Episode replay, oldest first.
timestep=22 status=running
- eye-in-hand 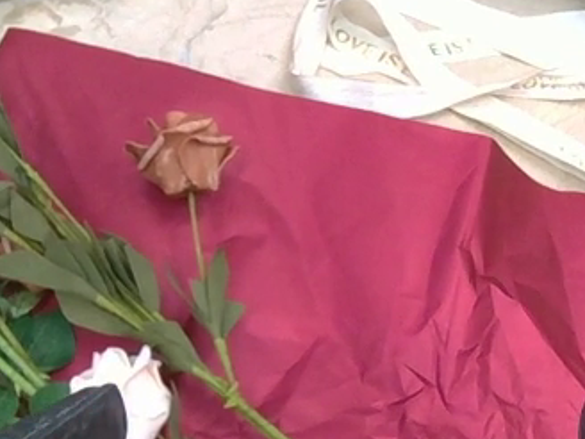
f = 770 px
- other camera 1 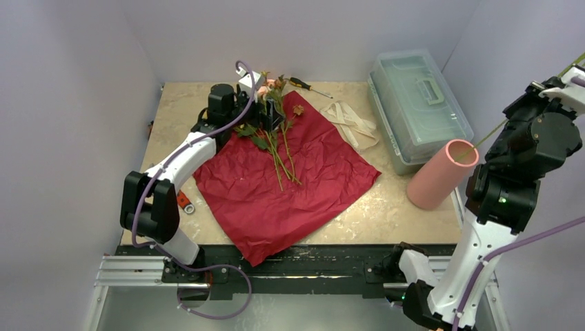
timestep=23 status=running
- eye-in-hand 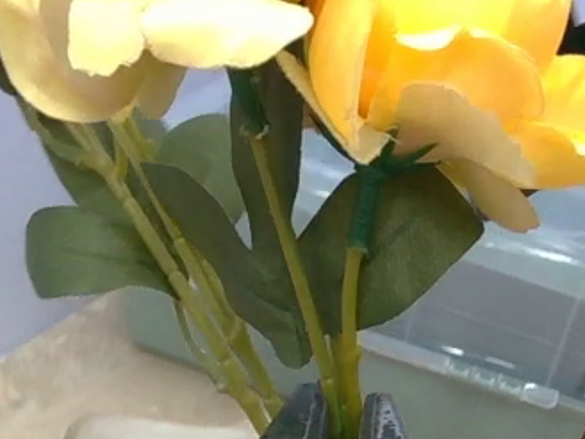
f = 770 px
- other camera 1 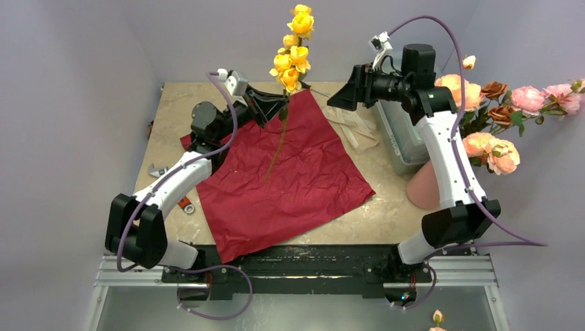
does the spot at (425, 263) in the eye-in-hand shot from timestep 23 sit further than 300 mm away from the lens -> no
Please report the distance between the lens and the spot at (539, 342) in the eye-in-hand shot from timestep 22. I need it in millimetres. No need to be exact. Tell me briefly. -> Approximately 383 mm.
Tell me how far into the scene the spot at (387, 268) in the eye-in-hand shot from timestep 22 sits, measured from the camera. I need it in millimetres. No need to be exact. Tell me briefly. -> Looks like 395 mm.
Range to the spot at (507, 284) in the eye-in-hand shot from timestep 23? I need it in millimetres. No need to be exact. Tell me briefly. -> I'd estimate 532 mm.
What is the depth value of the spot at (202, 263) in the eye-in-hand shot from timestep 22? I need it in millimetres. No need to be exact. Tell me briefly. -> It's roughly 362 mm from the lens.
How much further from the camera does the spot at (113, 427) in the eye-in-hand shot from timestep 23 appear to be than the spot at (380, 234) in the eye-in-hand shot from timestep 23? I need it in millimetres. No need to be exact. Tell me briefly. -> The spot at (113, 427) in the eye-in-hand shot from timestep 23 sits 486 mm further back.
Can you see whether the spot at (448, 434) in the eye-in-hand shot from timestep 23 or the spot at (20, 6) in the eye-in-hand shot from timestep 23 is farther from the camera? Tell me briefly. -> the spot at (448, 434) in the eye-in-hand shot from timestep 23
